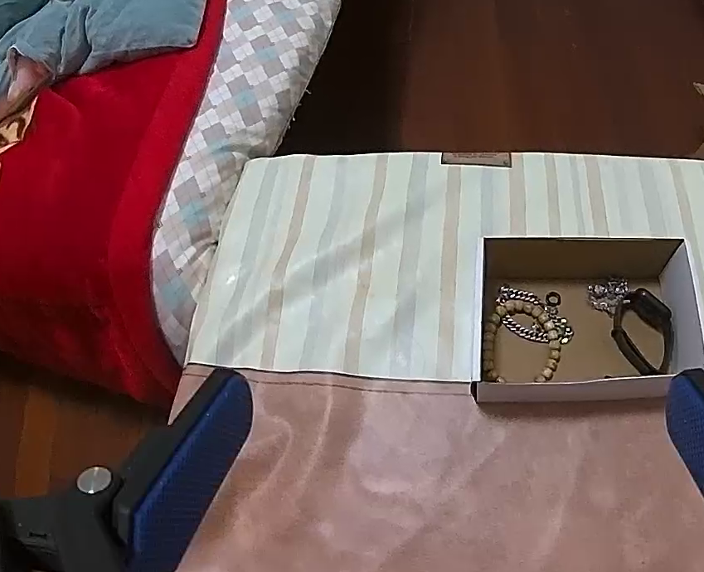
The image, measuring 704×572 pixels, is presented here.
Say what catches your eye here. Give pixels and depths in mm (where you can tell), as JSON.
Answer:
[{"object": "black band", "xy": [643, 337]}, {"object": "shallow white cardboard box", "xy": [693, 300], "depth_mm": 322}, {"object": "wooden bead bracelet", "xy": [490, 334]}, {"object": "small dark ring", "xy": [552, 298]}, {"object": "cloth-covered table", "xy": [370, 259], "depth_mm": 470}]

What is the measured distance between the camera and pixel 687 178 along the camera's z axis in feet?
1.41

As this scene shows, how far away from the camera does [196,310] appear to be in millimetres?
488

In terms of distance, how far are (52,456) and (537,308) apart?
3.428ft

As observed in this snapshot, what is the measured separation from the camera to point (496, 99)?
1107mm

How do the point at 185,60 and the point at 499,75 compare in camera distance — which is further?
the point at 499,75

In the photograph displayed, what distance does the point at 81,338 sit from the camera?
58.5 cm

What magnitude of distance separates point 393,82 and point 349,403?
3.242ft

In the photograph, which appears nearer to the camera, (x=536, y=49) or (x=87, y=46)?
(x=87, y=46)

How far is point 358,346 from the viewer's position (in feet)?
1.43

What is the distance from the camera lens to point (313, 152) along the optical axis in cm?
114.1

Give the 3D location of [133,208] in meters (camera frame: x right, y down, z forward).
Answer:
(-0.230, -0.073, 0.492)

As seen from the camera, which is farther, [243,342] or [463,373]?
[243,342]

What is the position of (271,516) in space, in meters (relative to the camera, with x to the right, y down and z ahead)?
(-0.073, 0.189, 0.386)

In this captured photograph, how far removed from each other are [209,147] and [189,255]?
0.13 meters

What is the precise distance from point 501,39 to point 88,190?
111.7cm

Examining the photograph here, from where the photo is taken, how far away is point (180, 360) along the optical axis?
0.54 meters

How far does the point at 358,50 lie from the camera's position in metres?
1.28
